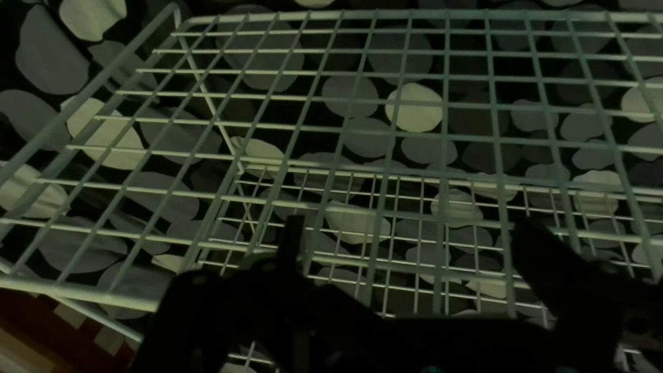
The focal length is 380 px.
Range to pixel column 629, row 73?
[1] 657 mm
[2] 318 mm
2
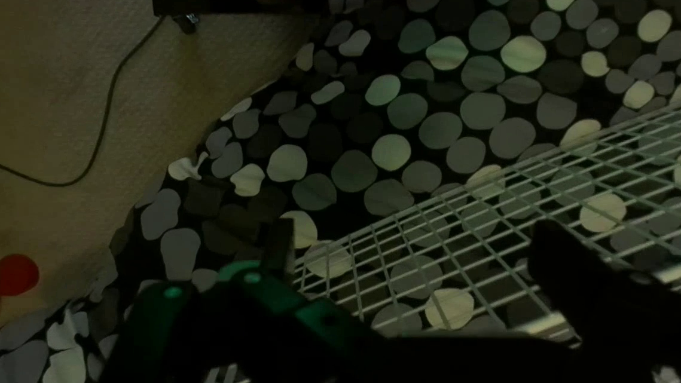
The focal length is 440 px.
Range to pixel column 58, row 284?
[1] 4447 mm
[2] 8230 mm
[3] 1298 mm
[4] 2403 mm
3
